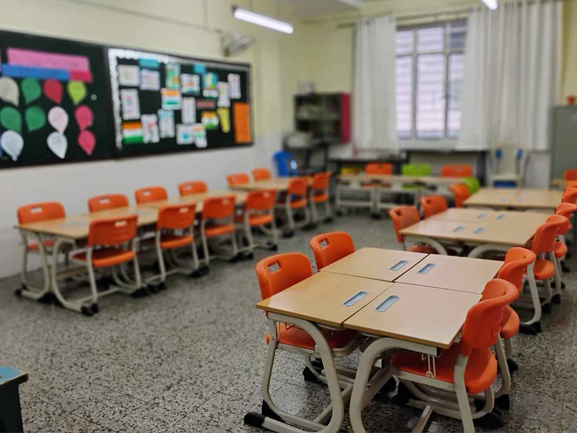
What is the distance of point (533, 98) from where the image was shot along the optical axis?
8.12 m

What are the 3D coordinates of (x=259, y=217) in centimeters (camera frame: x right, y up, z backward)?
(-35, -2, -613)

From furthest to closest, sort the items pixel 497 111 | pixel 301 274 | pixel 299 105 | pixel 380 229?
1. pixel 299 105
2. pixel 497 111
3. pixel 380 229
4. pixel 301 274

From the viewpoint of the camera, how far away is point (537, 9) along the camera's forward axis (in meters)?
7.90

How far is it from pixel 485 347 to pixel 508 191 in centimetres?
411

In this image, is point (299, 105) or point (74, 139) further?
point (299, 105)

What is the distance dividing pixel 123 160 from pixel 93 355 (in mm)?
3580

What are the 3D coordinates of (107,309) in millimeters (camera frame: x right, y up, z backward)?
(-1536, -786, -4380)

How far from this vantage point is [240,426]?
102 inches

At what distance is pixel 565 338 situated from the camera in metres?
3.50

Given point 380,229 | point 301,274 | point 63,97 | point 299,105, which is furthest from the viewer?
point 299,105

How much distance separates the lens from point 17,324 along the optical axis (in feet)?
13.3

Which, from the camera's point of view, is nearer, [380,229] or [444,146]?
[380,229]

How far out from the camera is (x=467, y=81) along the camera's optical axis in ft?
28.3

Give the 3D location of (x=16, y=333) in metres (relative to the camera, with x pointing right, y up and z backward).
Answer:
(-2.06, -0.88, -3.90)

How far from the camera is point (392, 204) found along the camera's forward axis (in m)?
8.43

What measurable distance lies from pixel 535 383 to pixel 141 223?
10.8 feet

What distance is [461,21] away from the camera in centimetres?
871

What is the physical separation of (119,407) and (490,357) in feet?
6.31

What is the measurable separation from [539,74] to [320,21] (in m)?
3.99

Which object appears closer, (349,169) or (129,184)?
(129,184)

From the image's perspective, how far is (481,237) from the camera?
3.60 metres

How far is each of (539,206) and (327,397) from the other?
121 inches
